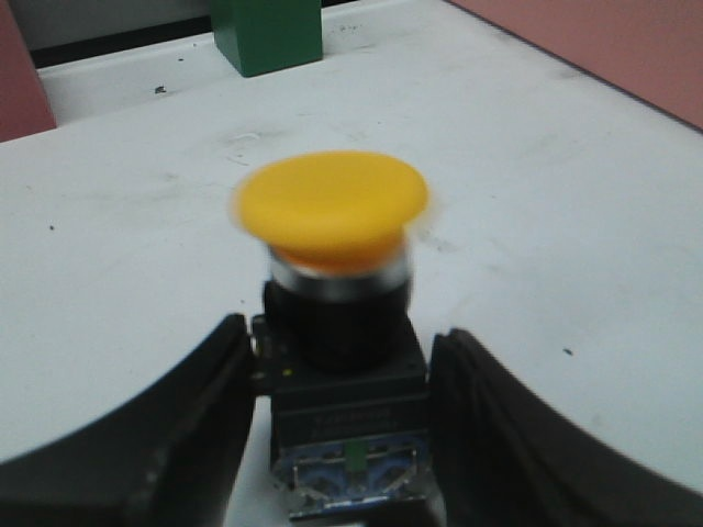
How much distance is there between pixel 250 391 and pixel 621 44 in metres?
0.249

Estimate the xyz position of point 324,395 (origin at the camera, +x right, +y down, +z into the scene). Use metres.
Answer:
(-0.005, 0.031, 0.107)

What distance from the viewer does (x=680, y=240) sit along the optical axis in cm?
20.1

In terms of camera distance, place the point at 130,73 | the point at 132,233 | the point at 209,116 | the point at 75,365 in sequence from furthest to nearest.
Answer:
the point at 130,73
the point at 209,116
the point at 132,233
the point at 75,365

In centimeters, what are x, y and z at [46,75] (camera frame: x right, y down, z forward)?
(-16.5, -8.9, 29.4)

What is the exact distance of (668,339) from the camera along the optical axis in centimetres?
16.7

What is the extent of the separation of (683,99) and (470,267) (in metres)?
0.142

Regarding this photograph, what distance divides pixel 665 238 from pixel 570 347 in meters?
0.070

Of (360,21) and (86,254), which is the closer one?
(86,254)

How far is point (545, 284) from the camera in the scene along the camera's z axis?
18.4 centimetres

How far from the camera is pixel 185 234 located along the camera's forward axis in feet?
0.663

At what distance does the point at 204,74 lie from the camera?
0.297 meters

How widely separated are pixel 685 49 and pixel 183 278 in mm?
230

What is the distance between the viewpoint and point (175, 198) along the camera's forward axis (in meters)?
0.218

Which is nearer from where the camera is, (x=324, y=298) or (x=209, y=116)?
(x=324, y=298)

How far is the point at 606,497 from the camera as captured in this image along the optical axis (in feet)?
0.211

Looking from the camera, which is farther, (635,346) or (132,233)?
(132,233)

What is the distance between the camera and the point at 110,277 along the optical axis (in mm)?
186

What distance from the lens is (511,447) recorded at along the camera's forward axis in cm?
7.9

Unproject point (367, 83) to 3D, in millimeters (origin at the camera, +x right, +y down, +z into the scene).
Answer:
(8, -84, 292)

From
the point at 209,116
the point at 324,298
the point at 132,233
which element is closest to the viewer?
the point at 324,298
